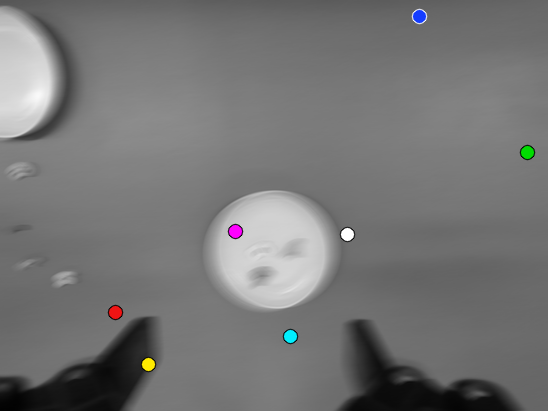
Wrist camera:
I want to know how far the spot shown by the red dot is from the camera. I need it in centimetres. 59.7 cm
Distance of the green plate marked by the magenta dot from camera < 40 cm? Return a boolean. false
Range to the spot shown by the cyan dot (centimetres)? 58.6 cm
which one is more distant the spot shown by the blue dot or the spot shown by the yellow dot the spot shown by the blue dot
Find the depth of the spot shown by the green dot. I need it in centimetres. 51.8 cm
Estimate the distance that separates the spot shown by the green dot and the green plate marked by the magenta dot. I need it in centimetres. 48.3 cm
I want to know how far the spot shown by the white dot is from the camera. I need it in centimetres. 55.2 cm
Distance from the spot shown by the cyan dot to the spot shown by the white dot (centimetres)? 21.0 cm
